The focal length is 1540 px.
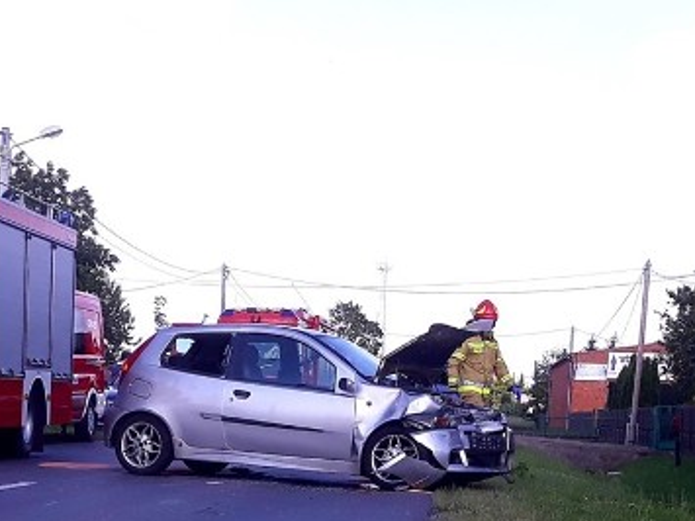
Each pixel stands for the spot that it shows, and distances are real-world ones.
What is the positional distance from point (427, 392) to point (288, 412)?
1511 mm

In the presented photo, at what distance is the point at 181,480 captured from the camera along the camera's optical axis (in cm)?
1634

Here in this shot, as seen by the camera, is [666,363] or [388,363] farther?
[666,363]

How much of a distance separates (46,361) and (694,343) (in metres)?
17.8

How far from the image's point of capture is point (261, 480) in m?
17.2

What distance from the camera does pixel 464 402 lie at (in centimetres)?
1698

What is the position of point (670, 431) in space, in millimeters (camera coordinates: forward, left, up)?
(47639, -10082, -5348)

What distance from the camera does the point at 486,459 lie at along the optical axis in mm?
16806

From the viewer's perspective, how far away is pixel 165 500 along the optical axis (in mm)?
13615

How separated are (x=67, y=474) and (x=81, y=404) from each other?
989 centimetres

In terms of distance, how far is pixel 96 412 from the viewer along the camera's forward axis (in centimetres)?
2904

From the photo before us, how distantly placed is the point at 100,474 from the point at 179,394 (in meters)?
1.28

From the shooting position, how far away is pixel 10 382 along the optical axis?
1952 cm

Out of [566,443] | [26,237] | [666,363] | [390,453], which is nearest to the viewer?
[390,453]

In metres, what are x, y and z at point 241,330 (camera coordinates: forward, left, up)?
(16.70, 1.15, -0.76)

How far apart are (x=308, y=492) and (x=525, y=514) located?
9.05 ft

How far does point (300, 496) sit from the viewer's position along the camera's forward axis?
1482 cm

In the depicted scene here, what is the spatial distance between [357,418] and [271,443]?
1007 millimetres

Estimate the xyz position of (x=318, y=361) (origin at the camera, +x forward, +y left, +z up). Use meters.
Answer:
(16.48, 0.31, -1.08)

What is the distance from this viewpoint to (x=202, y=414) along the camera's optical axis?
16.6 meters

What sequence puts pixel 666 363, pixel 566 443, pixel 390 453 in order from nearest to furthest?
pixel 390 453 < pixel 566 443 < pixel 666 363

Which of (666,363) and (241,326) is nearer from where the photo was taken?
(241,326)
